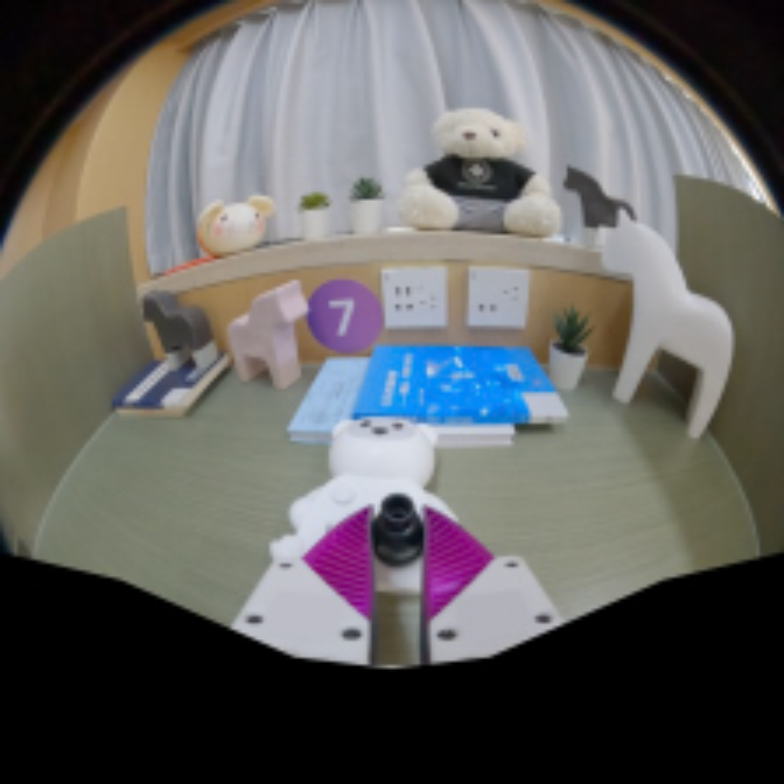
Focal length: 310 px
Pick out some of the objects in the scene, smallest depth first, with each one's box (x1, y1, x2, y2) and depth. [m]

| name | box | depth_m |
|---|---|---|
| white plush toy | [270, 416, 455, 592] | 0.224 |
| dark gray horse figurine | [564, 168, 637, 228] | 0.353 |
| small potted plant | [550, 308, 592, 388] | 0.359 |
| blue book | [354, 346, 567, 424] | 0.364 |
| light blue book | [287, 357, 368, 444] | 0.375 |
| white plush toy | [399, 108, 560, 238] | 0.379 |
| white wall socket | [466, 266, 528, 329] | 0.391 |
| pink horse figurine | [228, 280, 308, 388] | 0.393 |
| dark gray horse figurine | [144, 290, 214, 354] | 0.397 |
| dark blue book | [112, 357, 228, 413] | 0.408 |
| white wall socket | [382, 266, 448, 329] | 0.409 |
| white plush toy | [196, 196, 276, 259] | 0.420 |
| small potted plant | [350, 178, 385, 234] | 0.426 |
| small potted plant | [301, 192, 329, 242] | 0.471 |

